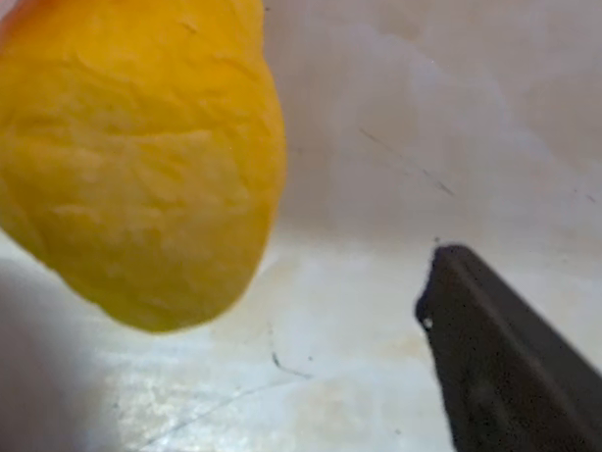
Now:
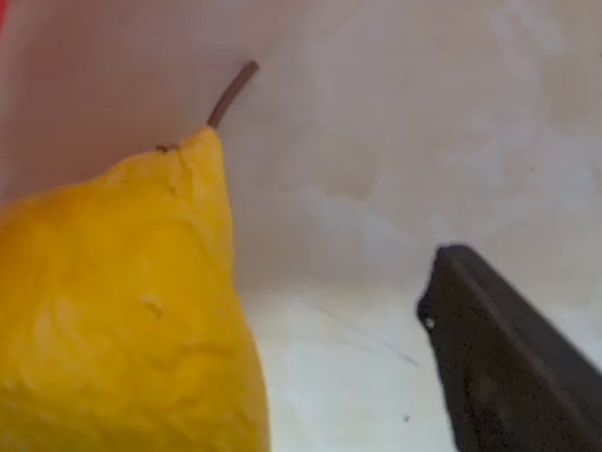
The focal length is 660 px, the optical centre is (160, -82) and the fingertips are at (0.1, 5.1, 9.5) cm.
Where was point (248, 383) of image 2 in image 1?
[266, 105]
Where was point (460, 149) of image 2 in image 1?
[509, 5]
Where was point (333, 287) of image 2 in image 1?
[378, 117]
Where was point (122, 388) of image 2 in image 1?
[158, 71]
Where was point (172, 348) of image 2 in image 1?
[202, 55]
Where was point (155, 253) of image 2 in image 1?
out of view
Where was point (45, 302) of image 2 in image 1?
[97, 10]
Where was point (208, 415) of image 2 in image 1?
[230, 107]
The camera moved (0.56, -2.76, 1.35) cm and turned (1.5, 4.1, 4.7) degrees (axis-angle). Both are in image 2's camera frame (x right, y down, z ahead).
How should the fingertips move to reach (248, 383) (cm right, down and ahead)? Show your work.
Match in image 1: (266, 105)
Lens distortion: small
With the camera's turn undone = (266, 105) rotated by (-1.5, -4.1, -4.7) degrees = (234, 114)
Shift in y = 114 - 383 = -269 px
Pixels from centre = 114 - (-82) = 196 px
Depth = (focal length · move down - pixels from centre · move ahead) / shift = (660 · (-2.76) - 196 · 1.35) / (-269) = (-1821.6 - 264.6) / (-269) = -2086.2 / (-269) = 7.8 cm
Right of the camera ≈ 1.0 cm
Down from the camera ≈ 5.1 cm
From the fingertips = (right, down, depth) - fingertips = (1.0, 5.1, 7.8) - (0.1, 5.1, 9.5) = (0.9, 0.0, -1.7) cm
Would closing now pinch that exact spot? yes
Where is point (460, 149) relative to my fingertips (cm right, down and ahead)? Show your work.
Match in image 1: (509, 5)
Lens distortion: small
With the camera's turn undone = (509, 5) rotated by (-1.5, -4.1, -4.7) degrees = (458, -7)
Shift in y = -7 - 149 = -156 px
Pixels from centre = -7 - (-82) = 75 px
Depth = (focal length · move down - pixels from centre · move ahead) / shift = (660 · (-2.76) - 75 · 1.35) / (-156) = (-1821.6 - 101.25) / (-156) = -1922.85 / (-156) = 12.3 cm
Right of the camera ≈ 5.6 cm
Down from the camera ≈ 4.0 cm
From the fingertips = (right, down, depth) - fingertips = (5.6, 4.0, 12.3) - (0.1, 5.1, 9.5) = (5.5, -1.1, 2.8) cm
Would closing now pinch that exact spot? no
